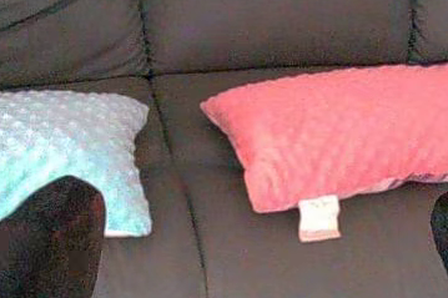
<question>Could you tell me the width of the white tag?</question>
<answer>2 inches</answer>
